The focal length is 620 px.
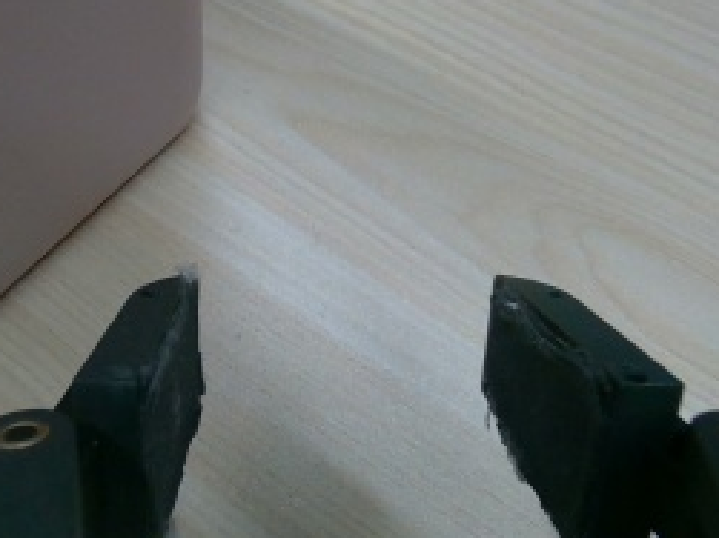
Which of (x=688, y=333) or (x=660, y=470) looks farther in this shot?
(x=688, y=333)

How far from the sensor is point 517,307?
0.302 feet

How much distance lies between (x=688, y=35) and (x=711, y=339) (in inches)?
4.97

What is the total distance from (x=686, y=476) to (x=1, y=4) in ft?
0.39

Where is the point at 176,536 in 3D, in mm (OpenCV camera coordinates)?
(-37, 53, 120)

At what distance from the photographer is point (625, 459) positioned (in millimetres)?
73

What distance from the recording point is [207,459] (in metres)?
0.13

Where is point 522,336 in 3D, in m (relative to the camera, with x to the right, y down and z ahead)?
(0.022, 0.009, 0.089)

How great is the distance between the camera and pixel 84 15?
0.12 metres

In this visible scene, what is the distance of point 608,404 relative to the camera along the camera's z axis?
0.235 ft

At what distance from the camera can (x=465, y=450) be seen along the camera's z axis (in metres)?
0.14

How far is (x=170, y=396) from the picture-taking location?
7.7 centimetres

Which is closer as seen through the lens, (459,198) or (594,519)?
(594,519)

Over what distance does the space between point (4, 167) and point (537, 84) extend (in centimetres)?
16.3

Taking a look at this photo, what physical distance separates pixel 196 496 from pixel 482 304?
8.3 centimetres

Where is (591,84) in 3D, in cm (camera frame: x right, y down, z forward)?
(7.5, -6.1, 21.5)

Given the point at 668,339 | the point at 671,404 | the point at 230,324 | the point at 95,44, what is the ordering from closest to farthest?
the point at 671,404
the point at 95,44
the point at 230,324
the point at 668,339

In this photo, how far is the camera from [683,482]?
71 mm

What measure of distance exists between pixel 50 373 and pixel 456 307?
0.321 ft

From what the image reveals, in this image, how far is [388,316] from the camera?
15.5 cm

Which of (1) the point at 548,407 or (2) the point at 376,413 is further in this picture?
(2) the point at 376,413

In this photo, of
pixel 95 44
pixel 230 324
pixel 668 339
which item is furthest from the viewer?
pixel 668 339

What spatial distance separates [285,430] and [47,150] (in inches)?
3.10
